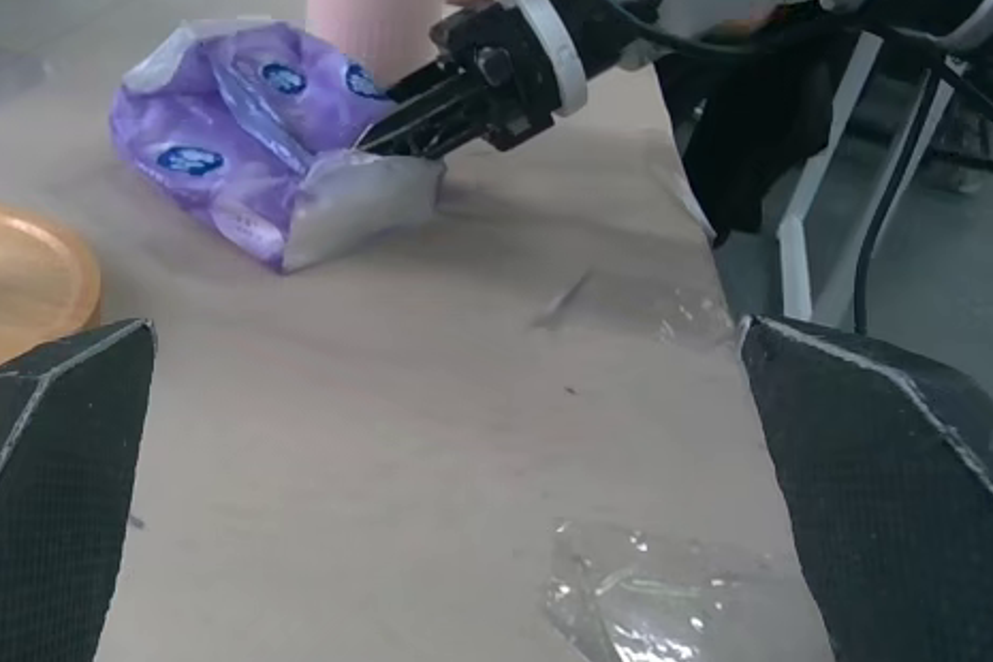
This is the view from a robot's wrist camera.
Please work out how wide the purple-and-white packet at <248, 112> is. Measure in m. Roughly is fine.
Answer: Roughly 0.12 m
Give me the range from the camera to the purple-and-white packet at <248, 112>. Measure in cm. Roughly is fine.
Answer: Roughly 35 cm
